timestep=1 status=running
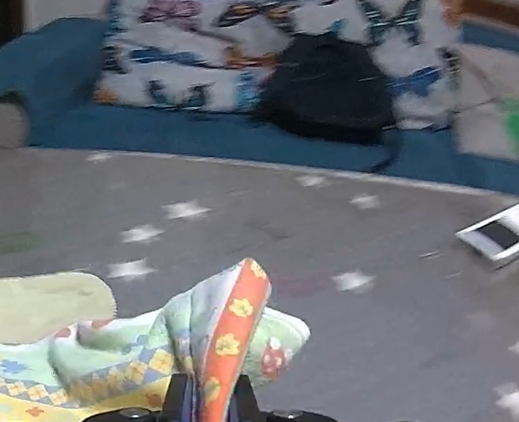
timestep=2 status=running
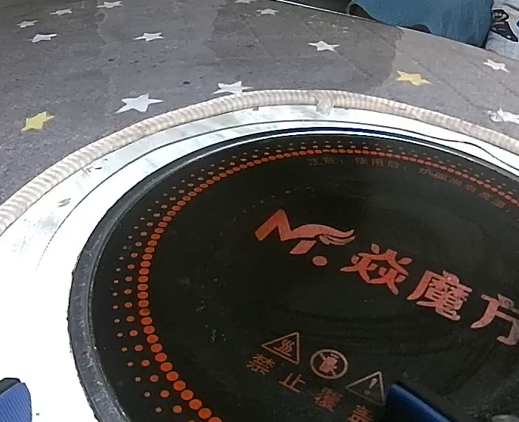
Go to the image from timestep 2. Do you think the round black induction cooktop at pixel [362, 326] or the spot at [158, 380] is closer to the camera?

The spot at [158, 380]

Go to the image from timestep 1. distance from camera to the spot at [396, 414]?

0.28 meters

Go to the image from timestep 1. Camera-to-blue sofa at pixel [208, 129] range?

1.46 meters

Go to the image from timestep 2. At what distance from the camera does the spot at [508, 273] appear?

0.21 meters

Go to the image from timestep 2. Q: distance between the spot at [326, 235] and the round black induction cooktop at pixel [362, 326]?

0.05 meters

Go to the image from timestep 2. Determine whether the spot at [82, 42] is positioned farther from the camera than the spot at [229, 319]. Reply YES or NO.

YES

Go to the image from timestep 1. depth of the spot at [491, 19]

1.93 meters

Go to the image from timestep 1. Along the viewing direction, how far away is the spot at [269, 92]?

1.51 meters

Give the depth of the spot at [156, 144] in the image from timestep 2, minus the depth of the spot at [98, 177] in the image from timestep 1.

-0.19 meters

